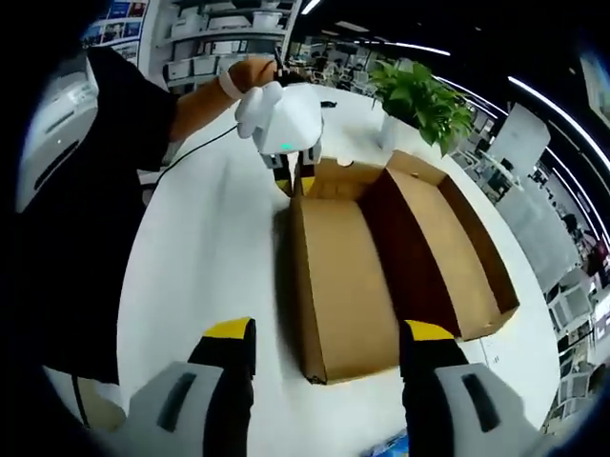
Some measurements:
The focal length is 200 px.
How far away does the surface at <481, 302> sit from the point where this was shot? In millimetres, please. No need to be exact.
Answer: about 198mm
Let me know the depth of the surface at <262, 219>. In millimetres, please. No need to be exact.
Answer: about 312mm
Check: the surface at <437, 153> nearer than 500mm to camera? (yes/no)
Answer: no
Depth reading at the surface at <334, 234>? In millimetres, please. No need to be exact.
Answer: about 326mm
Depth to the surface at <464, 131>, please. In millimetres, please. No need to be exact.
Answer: about 417mm
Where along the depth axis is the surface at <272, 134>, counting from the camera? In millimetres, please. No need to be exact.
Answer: about 168mm
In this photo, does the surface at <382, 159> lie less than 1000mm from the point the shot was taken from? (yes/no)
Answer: yes
